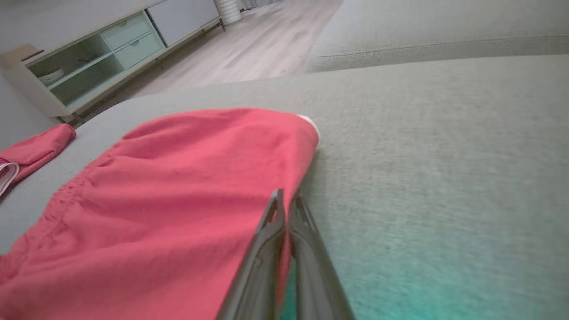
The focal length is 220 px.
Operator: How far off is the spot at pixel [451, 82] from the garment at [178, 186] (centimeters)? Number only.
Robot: 22.0
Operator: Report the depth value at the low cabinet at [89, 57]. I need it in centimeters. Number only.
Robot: 152.8
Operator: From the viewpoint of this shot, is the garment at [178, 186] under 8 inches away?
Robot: yep
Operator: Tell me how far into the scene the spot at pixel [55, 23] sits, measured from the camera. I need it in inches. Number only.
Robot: 59.6
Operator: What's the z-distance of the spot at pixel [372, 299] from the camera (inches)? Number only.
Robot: 3.4
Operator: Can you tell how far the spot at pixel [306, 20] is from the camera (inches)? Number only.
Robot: 77.5
